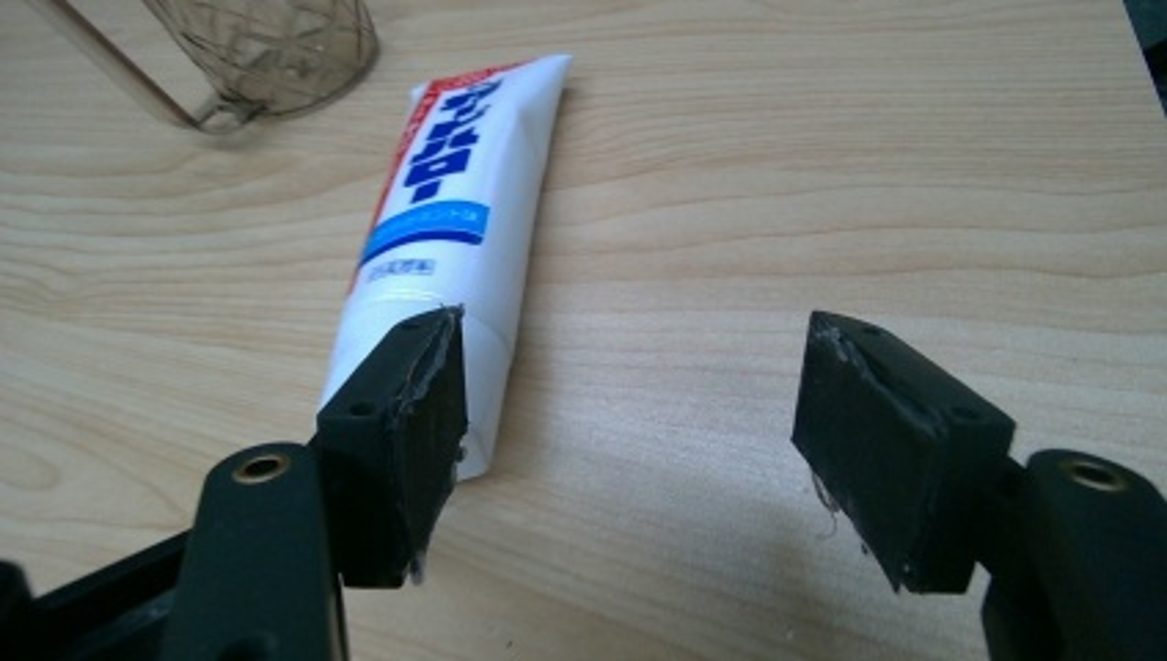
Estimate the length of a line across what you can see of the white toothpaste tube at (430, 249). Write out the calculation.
Physical size ≈ 3.8 cm
Edges: (368, 237), (525, 269)
Size in pixels = √((525 − 368)² + (269 − 237)²) = 160 px
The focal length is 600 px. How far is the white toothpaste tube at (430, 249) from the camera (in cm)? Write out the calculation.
Depth = focal length × physical size / size in pixels = 600 × 3.8 / 160 = 14.2 cm
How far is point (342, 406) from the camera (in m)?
0.070
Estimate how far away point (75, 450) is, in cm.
16.9
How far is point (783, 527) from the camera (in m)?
0.123
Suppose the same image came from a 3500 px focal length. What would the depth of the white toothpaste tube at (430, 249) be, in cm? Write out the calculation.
Depth = focal length × physical size / size in pixels = 3500 × 3.8 / 160 = 83.1 cm
